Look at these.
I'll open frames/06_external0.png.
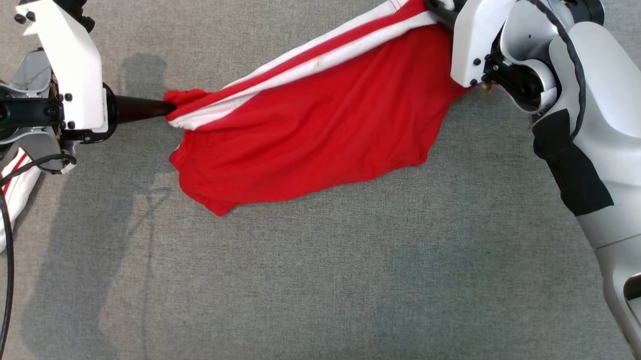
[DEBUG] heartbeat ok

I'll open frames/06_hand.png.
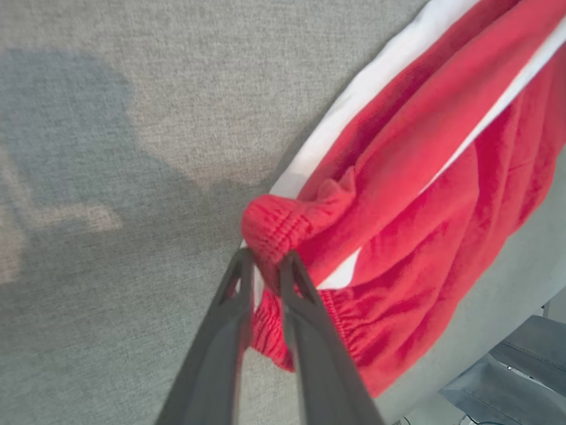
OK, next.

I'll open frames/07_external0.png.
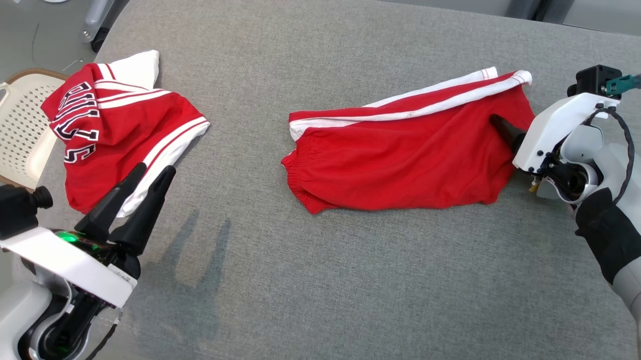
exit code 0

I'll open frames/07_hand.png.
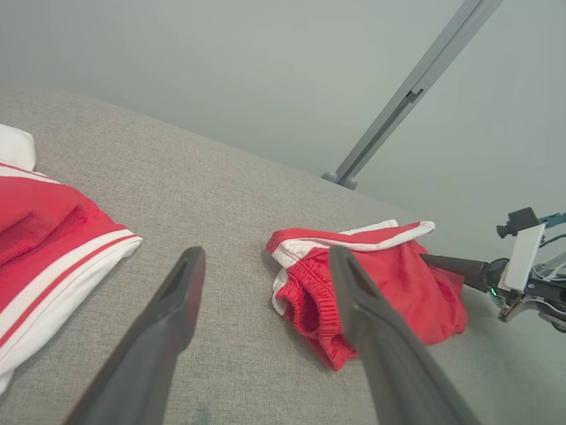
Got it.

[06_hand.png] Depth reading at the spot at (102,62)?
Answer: Maybe 11.7 centimeters.
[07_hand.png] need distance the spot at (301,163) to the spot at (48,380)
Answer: Best guess: 68.8 centimeters.
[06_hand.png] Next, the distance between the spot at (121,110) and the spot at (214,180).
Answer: They're about 4.8 centimeters apart.
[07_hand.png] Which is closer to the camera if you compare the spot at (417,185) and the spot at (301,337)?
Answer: The spot at (301,337).
